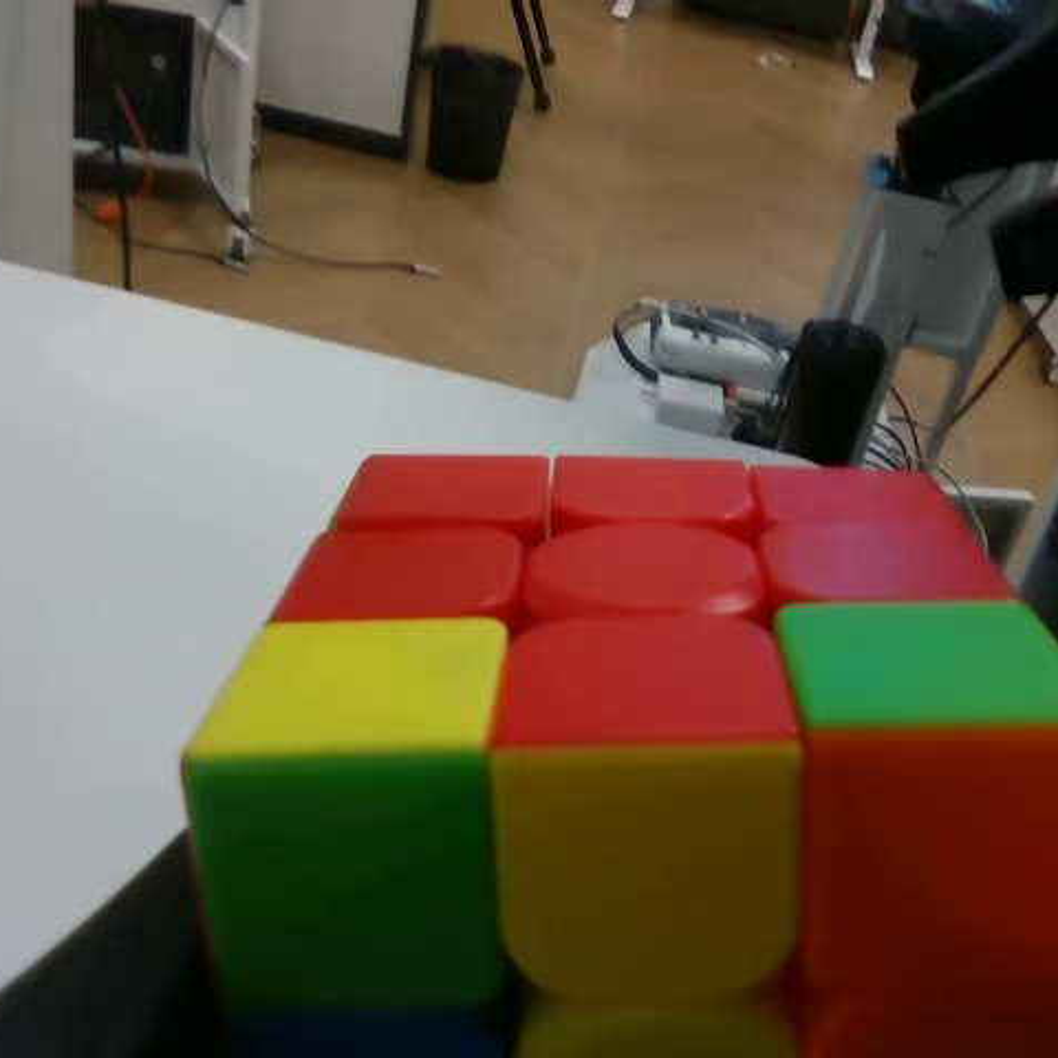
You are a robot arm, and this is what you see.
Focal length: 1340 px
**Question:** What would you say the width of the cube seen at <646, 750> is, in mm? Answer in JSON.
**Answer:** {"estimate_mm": 18}

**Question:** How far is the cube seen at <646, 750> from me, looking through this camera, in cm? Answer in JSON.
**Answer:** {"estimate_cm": 7.7}

